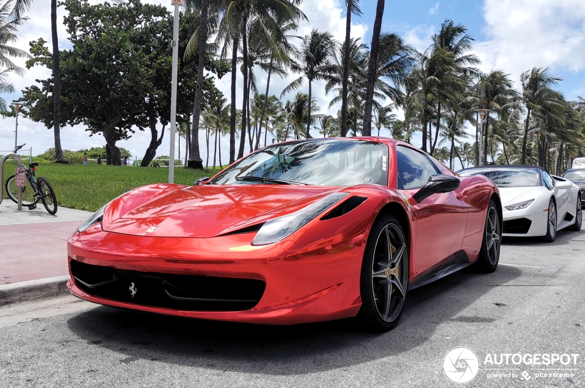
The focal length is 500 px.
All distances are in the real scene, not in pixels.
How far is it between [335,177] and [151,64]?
96.5 feet

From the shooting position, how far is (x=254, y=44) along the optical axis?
26375 mm

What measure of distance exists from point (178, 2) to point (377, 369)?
795 cm

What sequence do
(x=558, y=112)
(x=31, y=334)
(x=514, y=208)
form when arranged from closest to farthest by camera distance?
(x=31, y=334) < (x=514, y=208) < (x=558, y=112)

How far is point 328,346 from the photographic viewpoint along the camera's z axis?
279cm

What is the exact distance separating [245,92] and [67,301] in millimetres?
29919

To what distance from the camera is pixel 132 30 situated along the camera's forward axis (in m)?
30.7

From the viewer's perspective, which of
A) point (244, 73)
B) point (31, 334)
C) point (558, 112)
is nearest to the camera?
point (31, 334)

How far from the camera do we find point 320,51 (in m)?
41.0

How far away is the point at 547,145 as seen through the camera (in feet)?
237

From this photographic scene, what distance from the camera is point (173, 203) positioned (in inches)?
128

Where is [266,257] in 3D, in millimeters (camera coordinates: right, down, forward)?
(-127, 313, 2443)

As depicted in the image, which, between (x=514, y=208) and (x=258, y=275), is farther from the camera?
(x=514, y=208)

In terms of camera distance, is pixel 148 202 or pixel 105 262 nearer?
pixel 105 262

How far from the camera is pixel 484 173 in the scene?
8688 millimetres

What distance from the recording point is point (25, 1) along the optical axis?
83.7 feet

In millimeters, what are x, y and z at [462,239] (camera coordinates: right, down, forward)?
(1496, 396, 4379)

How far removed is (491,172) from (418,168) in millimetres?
5192

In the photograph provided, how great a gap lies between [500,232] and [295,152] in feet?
9.15

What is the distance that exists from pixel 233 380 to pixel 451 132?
66.4m

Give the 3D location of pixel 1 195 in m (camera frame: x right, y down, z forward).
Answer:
(-5.15, 0.03, 8.80)

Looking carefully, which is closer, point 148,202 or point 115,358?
point 115,358

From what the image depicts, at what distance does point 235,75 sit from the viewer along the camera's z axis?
84.8 ft
